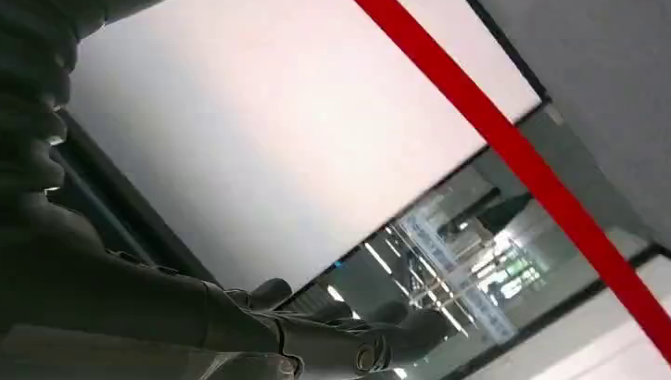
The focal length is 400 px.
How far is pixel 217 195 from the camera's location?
9.596ft

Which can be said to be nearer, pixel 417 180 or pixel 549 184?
pixel 549 184

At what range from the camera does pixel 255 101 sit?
2727 millimetres

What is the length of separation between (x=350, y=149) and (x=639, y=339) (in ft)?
6.974

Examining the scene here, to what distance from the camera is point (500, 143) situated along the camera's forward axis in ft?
2.024

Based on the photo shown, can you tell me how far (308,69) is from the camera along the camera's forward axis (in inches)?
104.05

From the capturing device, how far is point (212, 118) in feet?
9.147

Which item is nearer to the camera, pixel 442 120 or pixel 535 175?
pixel 535 175

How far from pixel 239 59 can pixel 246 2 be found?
0.354 meters

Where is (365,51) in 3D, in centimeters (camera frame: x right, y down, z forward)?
(19.2, -88.5, 259.7)

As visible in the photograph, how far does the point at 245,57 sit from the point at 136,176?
1209mm

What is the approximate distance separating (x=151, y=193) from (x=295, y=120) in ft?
4.040

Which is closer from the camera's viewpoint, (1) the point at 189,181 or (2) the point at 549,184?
(2) the point at 549,184

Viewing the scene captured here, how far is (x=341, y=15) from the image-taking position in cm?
256.1

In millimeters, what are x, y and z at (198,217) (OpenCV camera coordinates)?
(-1022, 206, 2990)

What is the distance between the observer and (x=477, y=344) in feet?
9.708

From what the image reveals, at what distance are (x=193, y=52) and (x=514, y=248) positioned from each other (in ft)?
8.755

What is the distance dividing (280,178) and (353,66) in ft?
2.970

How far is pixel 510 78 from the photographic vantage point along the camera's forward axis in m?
2.765

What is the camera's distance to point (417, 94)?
263.6 cm

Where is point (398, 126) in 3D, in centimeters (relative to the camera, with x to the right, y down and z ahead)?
(42.2, -42.1, 269.1)
